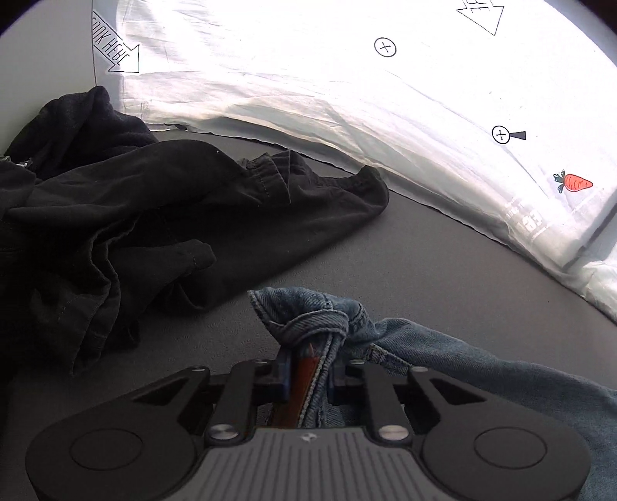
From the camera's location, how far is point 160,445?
5.1cm

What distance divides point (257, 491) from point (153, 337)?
6.39 inches

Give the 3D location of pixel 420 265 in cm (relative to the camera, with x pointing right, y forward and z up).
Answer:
(11.5, 28.0, 1.6)

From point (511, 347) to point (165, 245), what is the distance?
0.325m

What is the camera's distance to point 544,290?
0.323 m

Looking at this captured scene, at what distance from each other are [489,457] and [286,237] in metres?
0.223

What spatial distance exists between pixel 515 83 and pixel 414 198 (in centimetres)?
22.4

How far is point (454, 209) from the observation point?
1.192ft

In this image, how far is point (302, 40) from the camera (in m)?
0.282

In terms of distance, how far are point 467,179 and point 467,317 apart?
0.222m

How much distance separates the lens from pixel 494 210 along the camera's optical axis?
0.358 meters

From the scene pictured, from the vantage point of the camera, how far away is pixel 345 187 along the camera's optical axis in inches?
12.76

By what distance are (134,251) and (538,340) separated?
402 millimetres

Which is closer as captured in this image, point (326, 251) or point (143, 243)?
point (143, 243)

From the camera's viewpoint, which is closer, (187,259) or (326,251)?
(187,259)

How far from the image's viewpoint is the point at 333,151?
373 mm

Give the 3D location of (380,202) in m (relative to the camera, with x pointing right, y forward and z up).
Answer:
(0.082, 0.313, 0.089)

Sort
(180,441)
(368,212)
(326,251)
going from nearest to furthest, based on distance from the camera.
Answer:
(180,441) → (326,251) → (368,212)

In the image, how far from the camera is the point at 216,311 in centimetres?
19.9

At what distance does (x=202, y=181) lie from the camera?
0.594 feet

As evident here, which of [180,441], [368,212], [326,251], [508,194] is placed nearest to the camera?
[180,441]

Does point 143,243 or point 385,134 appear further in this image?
point 385,134

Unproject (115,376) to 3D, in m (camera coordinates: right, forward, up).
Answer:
(-0.125, 0.150, -0.062)
